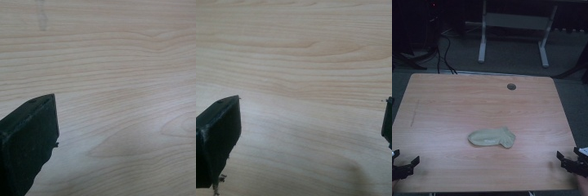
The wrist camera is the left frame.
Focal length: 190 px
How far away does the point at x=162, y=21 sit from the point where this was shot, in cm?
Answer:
24.0cm.
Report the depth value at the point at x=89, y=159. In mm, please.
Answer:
122mm.
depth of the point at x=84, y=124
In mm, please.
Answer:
138mm.
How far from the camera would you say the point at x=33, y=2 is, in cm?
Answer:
23.5cm.
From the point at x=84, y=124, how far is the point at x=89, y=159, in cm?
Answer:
2.6cm.
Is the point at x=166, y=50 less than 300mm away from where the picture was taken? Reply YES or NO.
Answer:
YES.
